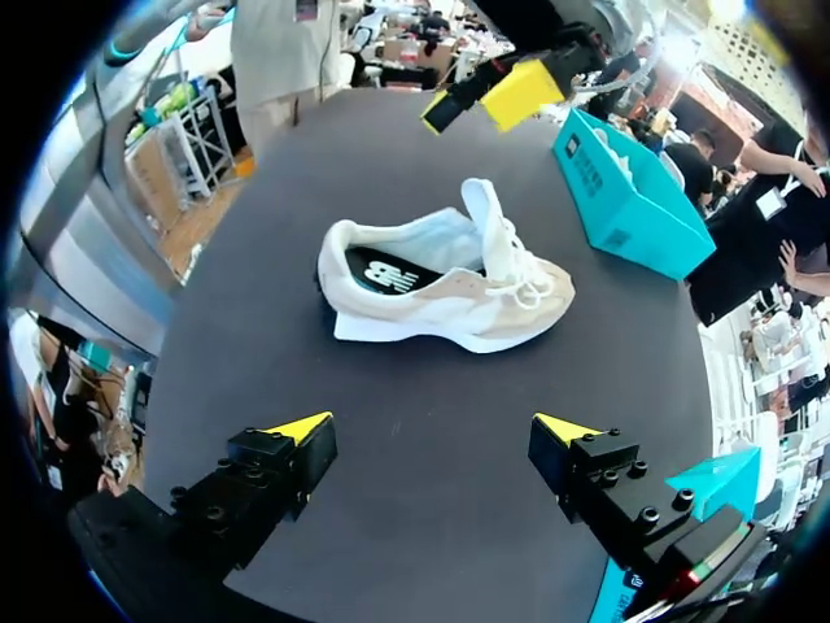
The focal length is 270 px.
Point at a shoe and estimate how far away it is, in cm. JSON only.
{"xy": [457, 278], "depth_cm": 21.5}
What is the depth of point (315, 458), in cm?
8.4
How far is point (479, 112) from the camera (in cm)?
60.8
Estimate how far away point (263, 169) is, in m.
0.40
